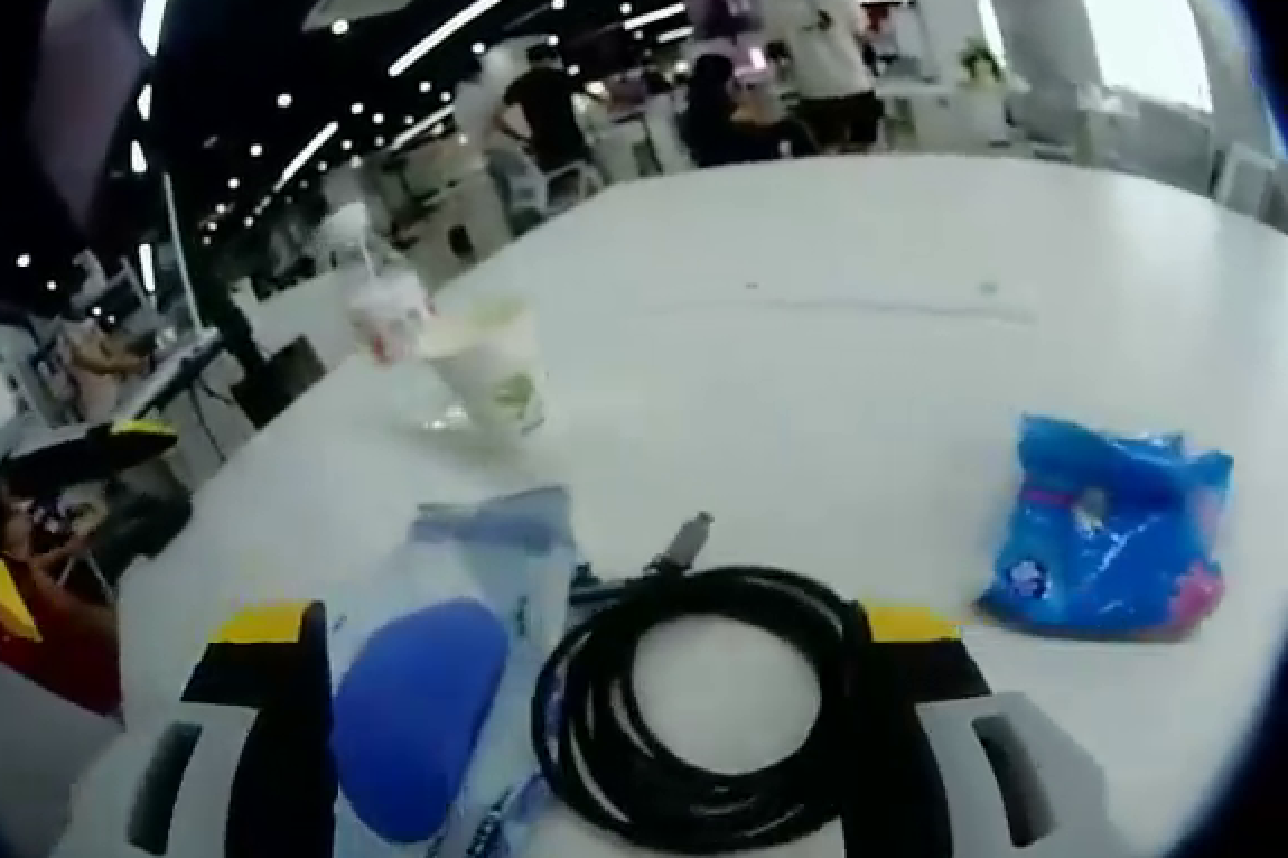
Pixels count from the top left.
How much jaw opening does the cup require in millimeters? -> 55mm
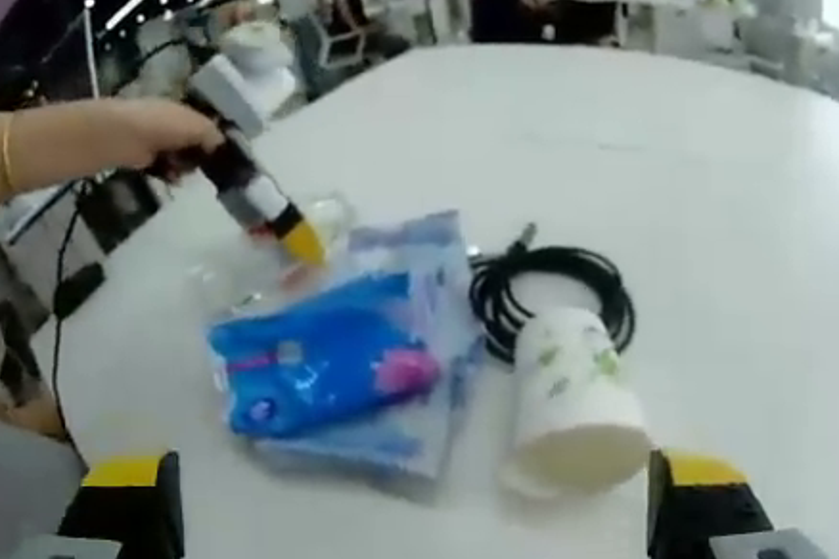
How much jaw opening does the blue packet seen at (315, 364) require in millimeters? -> 74mm
